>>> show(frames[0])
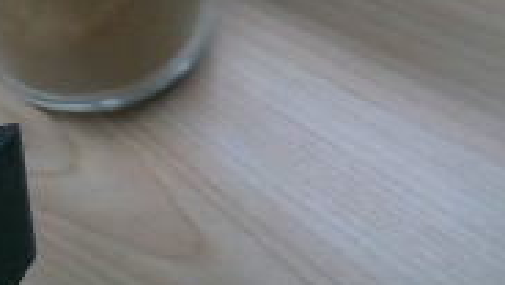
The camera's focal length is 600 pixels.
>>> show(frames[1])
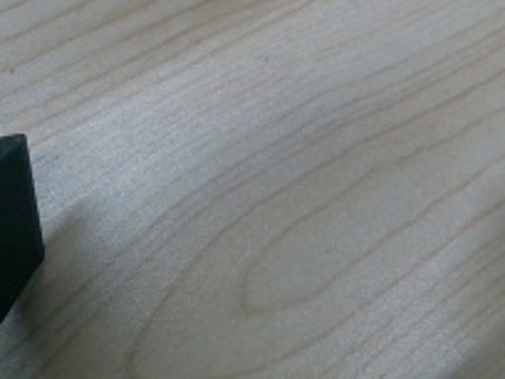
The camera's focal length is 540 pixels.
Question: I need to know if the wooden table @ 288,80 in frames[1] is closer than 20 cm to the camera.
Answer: yes

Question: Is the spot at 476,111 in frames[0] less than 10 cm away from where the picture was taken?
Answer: no

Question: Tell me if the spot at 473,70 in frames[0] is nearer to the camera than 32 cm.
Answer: yes

